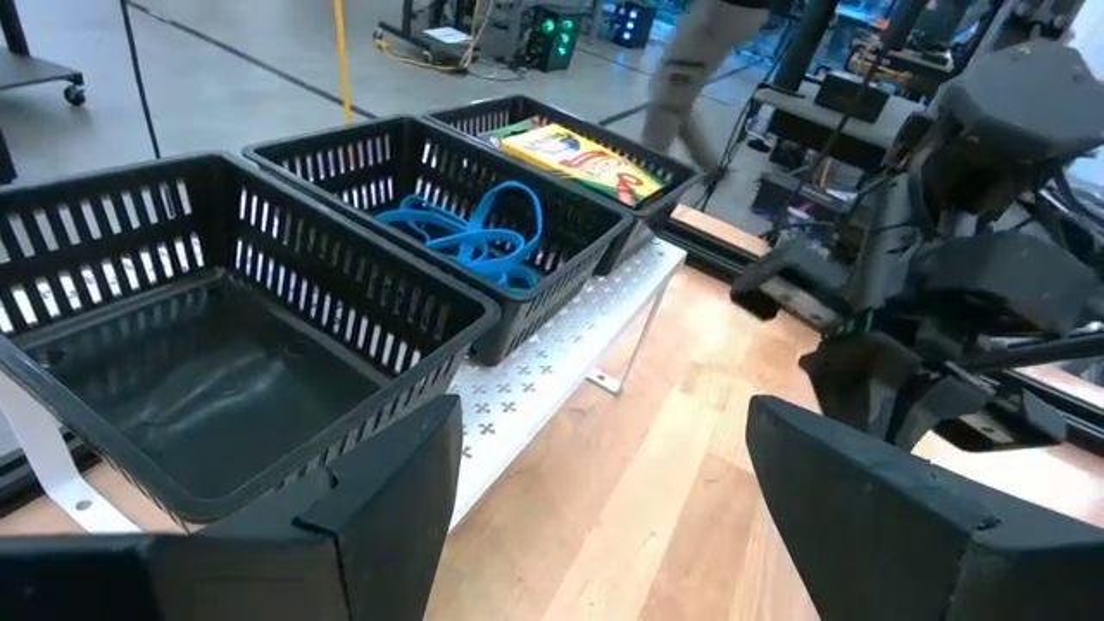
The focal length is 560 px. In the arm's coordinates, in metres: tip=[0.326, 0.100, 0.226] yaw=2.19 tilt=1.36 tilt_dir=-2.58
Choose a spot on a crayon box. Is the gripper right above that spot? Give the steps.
Crayon box: at (570, 159)
Where the gripper would land: below the image
Error right in the image ~ 0.006 m
Error up in the image ~ 0.269 m
Image right, in the arm's axes = (cos(yaw), sin(yaw)) = (cos(2.19), sin(2.19)) = (-0.580, 0.814)
Image up, in the arm's axes = (-sin(yaw), cos(yaw)) = (-0.814, -0.580)
Move = error right * image right + error up * image up = 0.006 * (-0.580, 0.814) + 0.269 * (-0.814, -0.580) = (-0.222, -0.151) m
Goal = tip + move = (0.326, 0.100) + (-0.222, -0.151) = (0.104, -0.051) m
Distance to move = sqrt((-0.222)**2 + (-0.151)**2) = 0.268 m
Lined up (within 0.02 m)? 0.268 >= 0.02, so no
